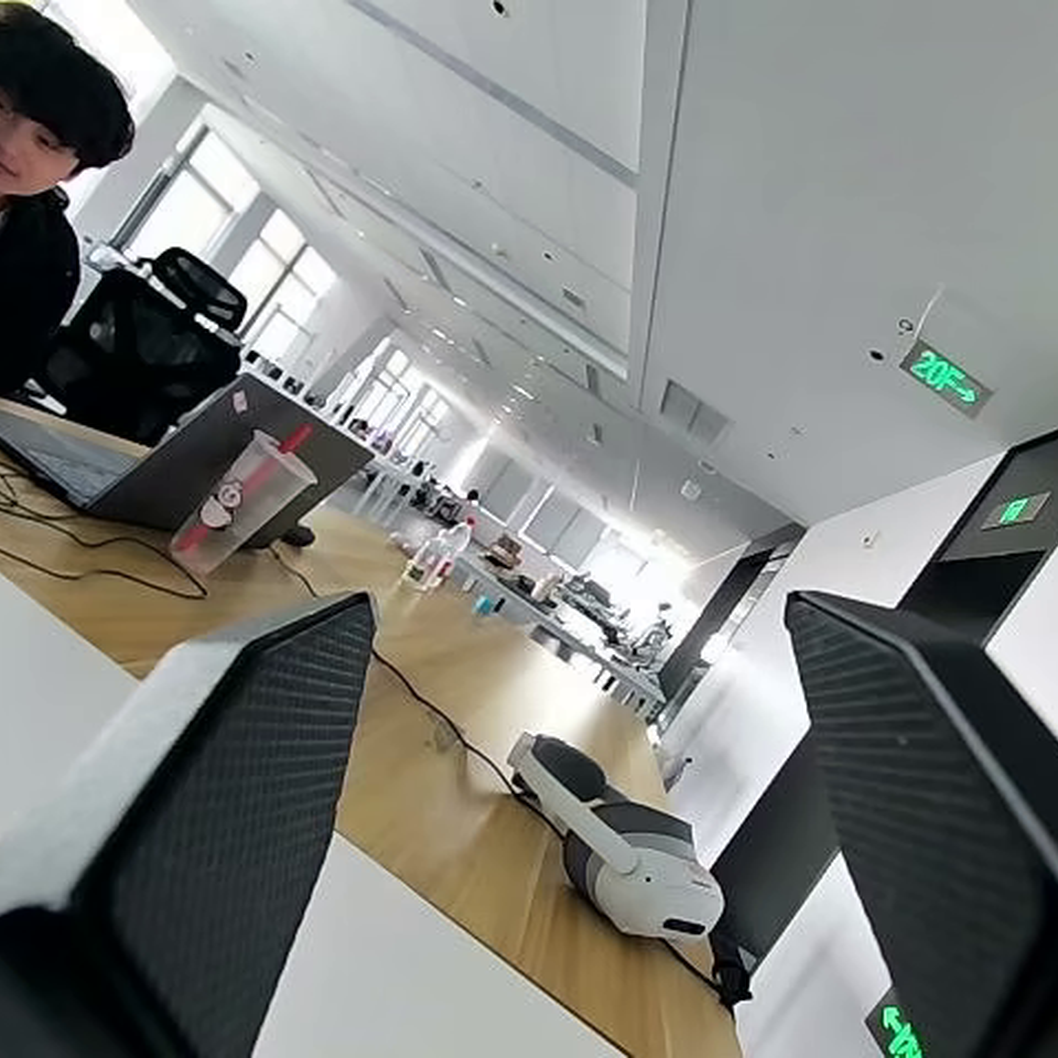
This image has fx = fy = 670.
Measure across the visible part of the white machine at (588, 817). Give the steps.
Real size ≈ 27.4 cm
Endpoints: (512, 749), (711, 928)
Size in the image = √((711 - 512)² + (928 - 749)²) = 268 px
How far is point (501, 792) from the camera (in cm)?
76.6
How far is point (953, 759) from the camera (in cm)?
6.4
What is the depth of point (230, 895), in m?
0.07
